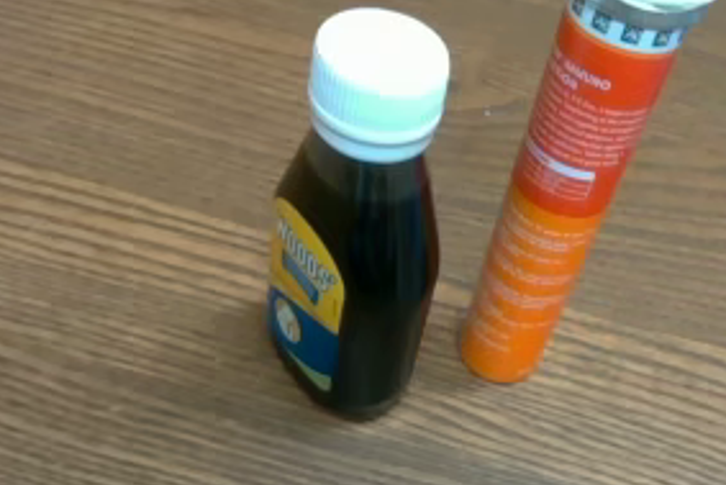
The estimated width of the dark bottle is 3.9 centimeters.
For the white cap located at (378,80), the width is 2.8 centimeters.
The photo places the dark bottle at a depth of 19.9 centimeters.
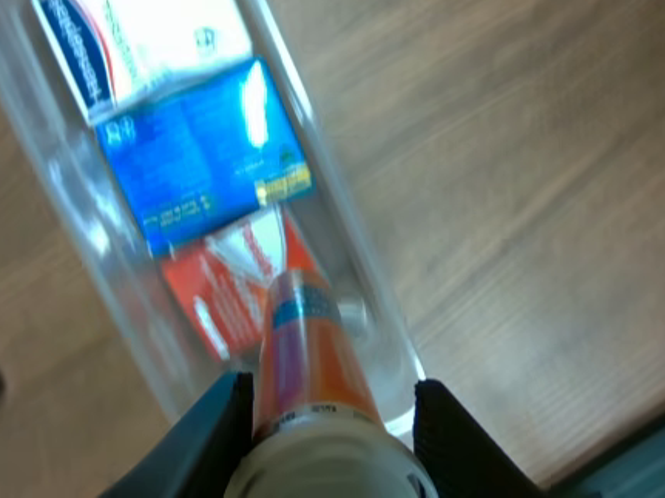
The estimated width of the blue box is 11.0 centimeters.
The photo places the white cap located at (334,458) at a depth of 7.1 centimeters.
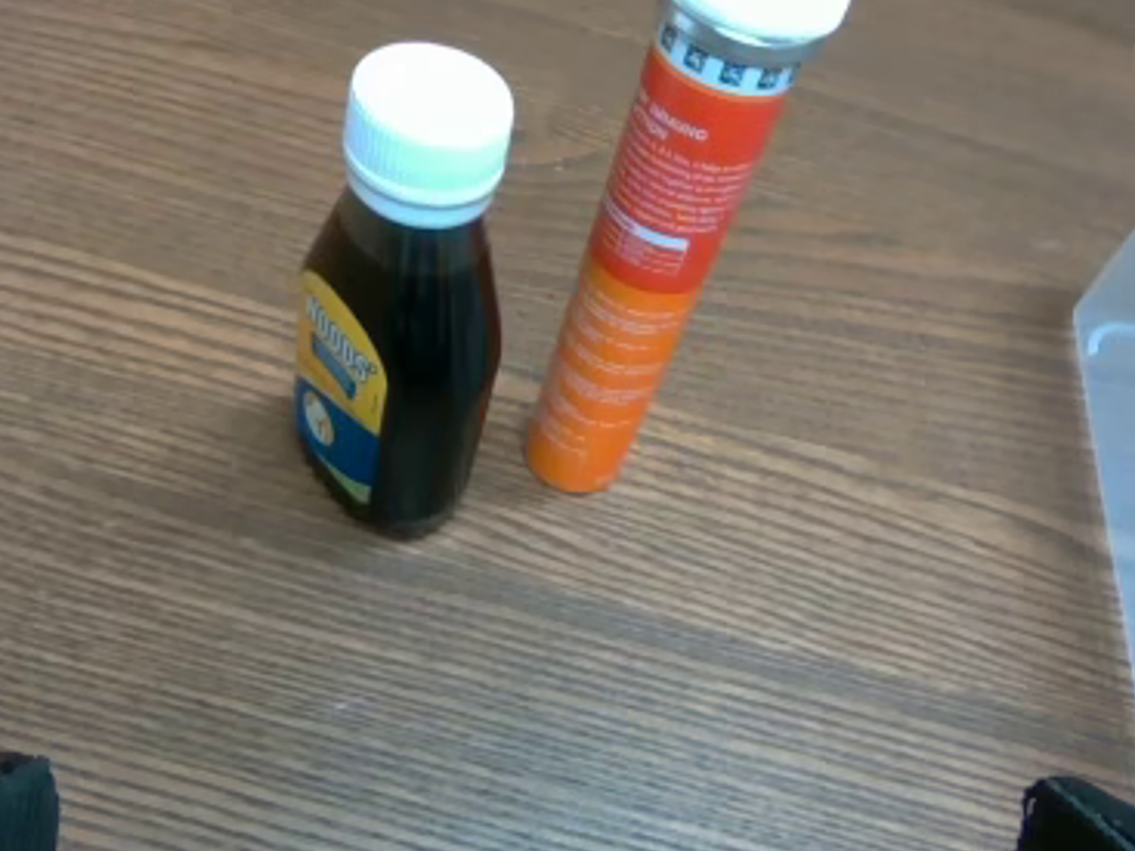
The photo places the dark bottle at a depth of 19.9 centimeters.
